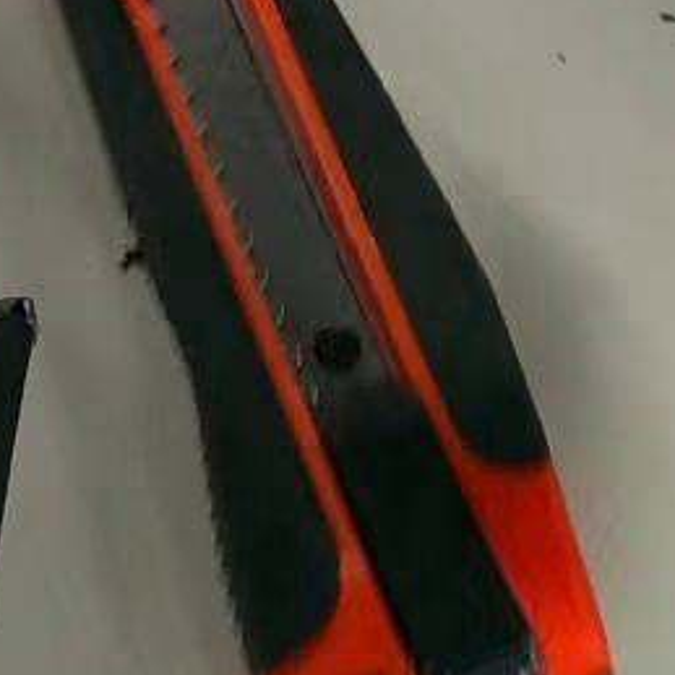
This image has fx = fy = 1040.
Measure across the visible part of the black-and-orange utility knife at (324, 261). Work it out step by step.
Physical size ≈ 3.2 cm
Edge pixels: (166, 307), (456, 223)
Apparent size = √((456 - 166)² + (307 - 223)²) = 302 px
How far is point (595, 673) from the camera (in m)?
0.100
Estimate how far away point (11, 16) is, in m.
0.125
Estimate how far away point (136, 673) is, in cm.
10.9
